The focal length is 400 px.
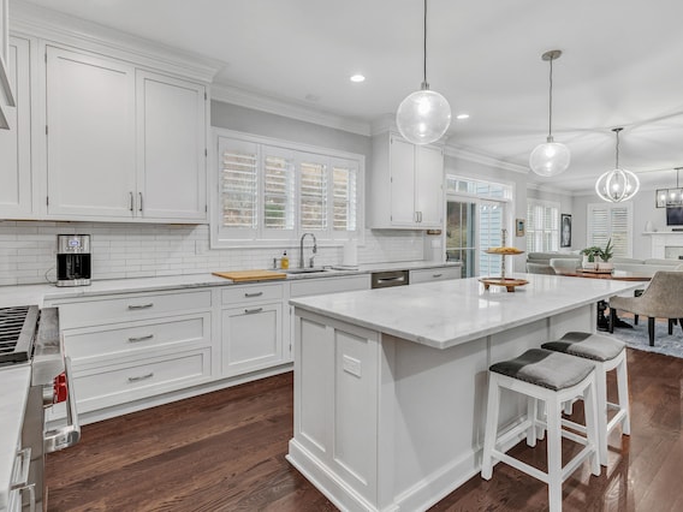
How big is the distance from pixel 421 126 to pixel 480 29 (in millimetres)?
972

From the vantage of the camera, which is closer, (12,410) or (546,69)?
(12,410)

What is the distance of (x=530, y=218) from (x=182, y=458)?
890 cm

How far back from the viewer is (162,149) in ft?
9.96

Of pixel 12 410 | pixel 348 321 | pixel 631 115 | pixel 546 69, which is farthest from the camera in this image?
pixel 631 115

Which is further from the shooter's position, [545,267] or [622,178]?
[545,267]

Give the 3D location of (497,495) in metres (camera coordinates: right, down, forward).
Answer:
(0.74, 1.14, 1.89)

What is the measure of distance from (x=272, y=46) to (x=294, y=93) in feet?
2.84

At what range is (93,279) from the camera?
3060 mm

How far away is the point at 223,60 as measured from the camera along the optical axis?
3141 mm

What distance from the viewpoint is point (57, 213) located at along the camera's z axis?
8.71 ft

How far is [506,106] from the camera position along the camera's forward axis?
13.6 feet

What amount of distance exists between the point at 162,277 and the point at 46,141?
124 centimetres

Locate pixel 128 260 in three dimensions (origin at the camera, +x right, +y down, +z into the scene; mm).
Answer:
(-1683, 33, 3235)

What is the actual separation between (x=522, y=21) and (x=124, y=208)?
2956 mm

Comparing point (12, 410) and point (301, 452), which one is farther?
point (301, 452)

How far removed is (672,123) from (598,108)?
3.99 feet

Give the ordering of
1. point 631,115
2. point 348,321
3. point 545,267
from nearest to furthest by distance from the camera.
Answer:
point 348,321
point 631,115
point 545,267

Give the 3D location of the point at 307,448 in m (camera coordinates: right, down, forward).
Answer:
(-0.18, 1.00, 2.09)

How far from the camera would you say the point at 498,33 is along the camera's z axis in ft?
8.84

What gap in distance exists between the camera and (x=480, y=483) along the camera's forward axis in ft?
6.51

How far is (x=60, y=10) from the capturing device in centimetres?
252

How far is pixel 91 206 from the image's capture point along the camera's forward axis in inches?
109
